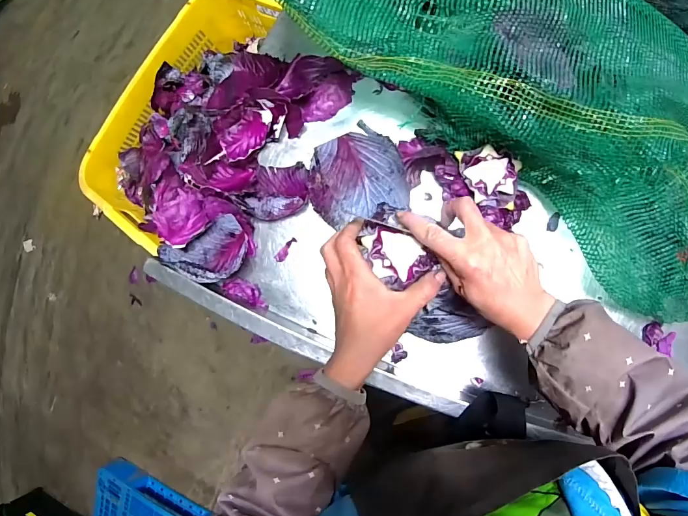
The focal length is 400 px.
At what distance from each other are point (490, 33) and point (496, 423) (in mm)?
406

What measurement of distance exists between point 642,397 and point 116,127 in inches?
40.50

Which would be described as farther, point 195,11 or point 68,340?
point 68,340

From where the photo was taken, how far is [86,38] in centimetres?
140.5

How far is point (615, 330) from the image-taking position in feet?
0.84

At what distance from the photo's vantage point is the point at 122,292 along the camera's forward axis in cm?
136.9

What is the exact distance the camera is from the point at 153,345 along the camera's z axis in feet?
4.35

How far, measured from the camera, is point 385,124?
464 millimetres

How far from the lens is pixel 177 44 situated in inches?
31.36

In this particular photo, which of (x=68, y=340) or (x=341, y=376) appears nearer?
(x=341, y=376)

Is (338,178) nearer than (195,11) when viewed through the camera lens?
Yes

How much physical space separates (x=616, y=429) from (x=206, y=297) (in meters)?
0.45

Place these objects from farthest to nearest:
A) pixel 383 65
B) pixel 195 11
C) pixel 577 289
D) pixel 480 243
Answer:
pixel 195 11, pixel 577 289, pixel 383 65, pixel 480 243

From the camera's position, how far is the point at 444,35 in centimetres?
35.8

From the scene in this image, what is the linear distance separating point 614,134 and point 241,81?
1.532 ft

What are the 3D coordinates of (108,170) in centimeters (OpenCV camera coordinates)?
(-57.9, -20.6, 83.8)

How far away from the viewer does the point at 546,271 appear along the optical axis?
438 millimetres

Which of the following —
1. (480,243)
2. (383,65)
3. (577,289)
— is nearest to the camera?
(480,243)

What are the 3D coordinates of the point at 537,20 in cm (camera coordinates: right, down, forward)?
(20.7, -25.1, 33.4)

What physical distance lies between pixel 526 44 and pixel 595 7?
0.363 ft

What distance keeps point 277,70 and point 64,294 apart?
4.867 feet

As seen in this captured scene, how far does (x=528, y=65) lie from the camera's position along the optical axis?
0.33 metres

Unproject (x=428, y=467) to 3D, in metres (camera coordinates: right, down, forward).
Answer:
(0.068, 0.171, 0.287)
